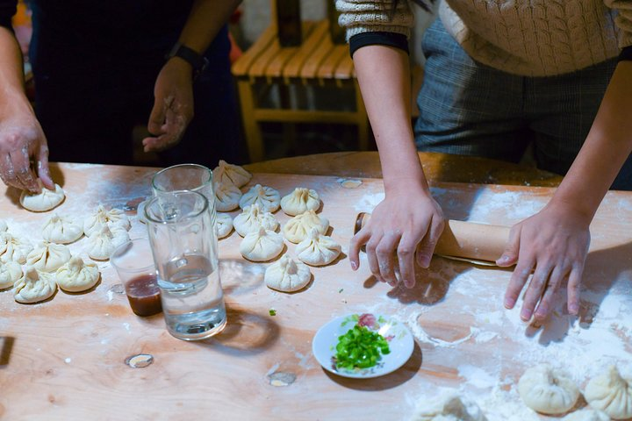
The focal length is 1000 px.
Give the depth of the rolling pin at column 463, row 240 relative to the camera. 111.9 cm
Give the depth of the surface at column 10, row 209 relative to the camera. 130.7 cm
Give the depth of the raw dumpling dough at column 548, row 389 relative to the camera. 93.6 cm
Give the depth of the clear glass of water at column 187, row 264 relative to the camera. 104.3 cm
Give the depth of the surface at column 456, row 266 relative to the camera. 113.2 cm
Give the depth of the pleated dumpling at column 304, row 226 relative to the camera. 119.6 cm
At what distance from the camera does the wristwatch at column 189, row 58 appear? 144.9 cm
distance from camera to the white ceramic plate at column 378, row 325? 104.2 cm
